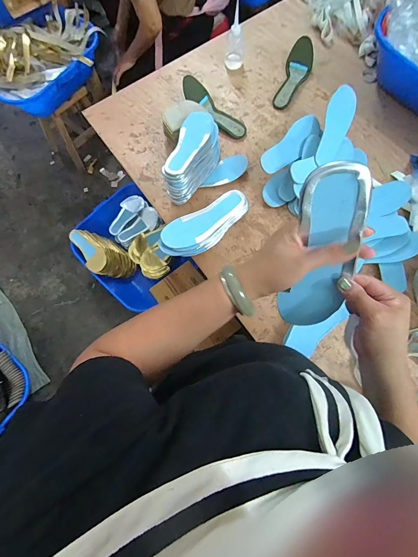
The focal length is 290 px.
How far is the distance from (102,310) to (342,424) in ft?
4.76

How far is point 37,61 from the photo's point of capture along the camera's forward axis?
120.1cm

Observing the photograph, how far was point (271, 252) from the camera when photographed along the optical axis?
31.5 cm

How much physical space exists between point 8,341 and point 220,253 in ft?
4.13

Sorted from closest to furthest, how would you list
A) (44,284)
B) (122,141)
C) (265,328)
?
(265,328), (122,141), (44,284)

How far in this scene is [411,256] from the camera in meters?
0.78

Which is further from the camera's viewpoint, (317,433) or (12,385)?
(12,385)

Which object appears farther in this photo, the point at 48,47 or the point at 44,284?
the point at 44,284

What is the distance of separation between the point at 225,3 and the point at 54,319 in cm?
162.8

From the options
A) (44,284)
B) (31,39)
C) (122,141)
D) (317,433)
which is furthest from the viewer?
(44,284)

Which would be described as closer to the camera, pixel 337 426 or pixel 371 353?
pixel 337 426

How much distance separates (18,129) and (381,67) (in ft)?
6.66

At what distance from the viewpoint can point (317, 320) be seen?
1.366 ft

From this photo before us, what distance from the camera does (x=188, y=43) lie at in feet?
4.21

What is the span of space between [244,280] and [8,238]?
1.78 metres

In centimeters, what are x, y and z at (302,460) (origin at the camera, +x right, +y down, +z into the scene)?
(6.1, 11.9, 18.8)

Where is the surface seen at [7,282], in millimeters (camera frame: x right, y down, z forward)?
(-1085, 24, 1547)

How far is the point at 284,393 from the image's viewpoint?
0.24 metres

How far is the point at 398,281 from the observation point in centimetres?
78.6

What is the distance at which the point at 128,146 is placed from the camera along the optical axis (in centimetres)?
94.2

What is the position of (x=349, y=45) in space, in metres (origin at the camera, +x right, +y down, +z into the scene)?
(0.500, -0.829, 1.024)

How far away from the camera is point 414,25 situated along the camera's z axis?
785mm

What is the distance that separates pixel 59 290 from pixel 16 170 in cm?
87.7
